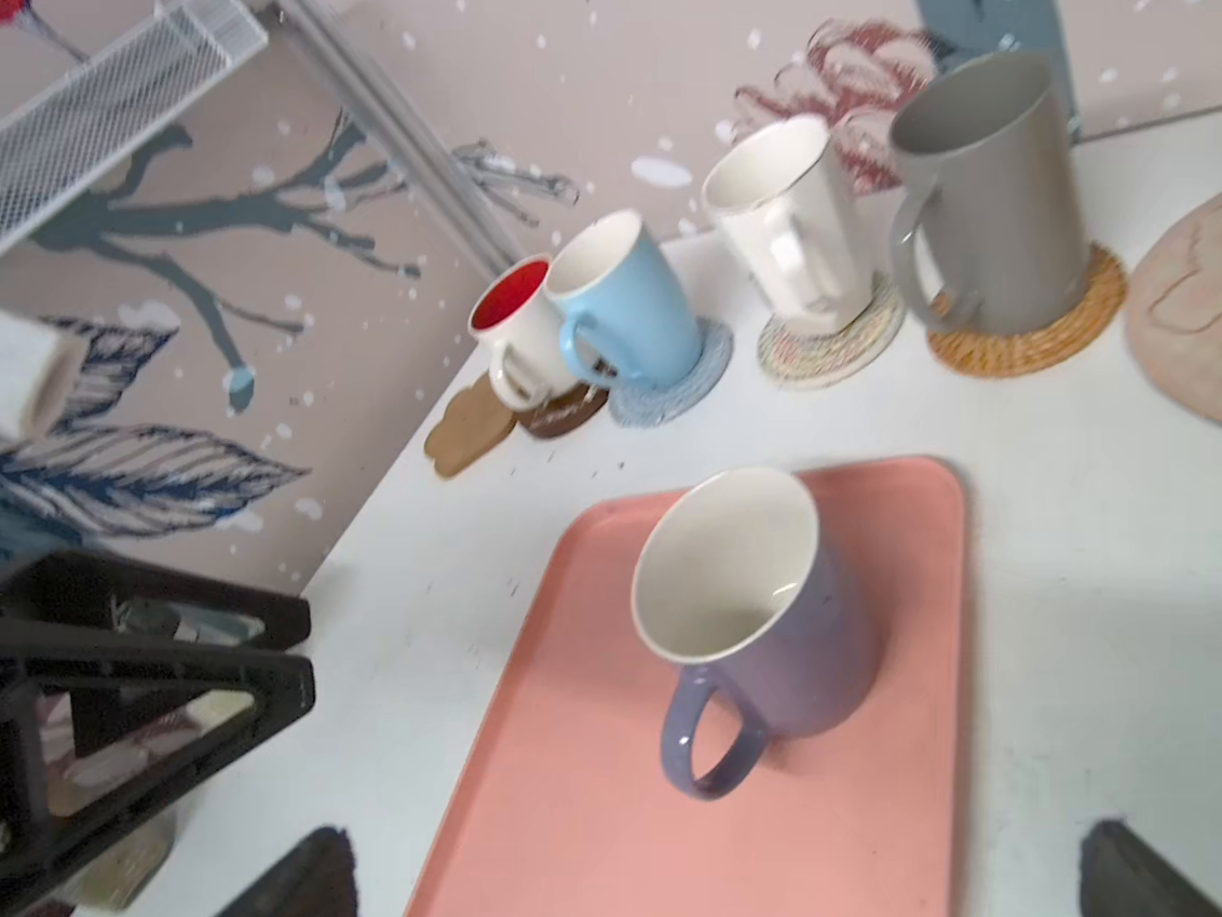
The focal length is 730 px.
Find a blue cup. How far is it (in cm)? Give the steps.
Position in the image: (616, 288)
Opposite edges: (578, 233), (655, 388)
Apparent size = sqrt((655 - 578)^2 + (388 - 233)^2) = 173 px
Physical size: about 11.9 cm
Depth = focal length * physical size / apparent size = 730 * 11.9 / 173 = 50.2 cm
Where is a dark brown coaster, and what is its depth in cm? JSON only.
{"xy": [559, 410], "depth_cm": 59.8}
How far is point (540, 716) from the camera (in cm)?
41.4
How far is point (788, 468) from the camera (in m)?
0.440
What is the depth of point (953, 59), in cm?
52.5
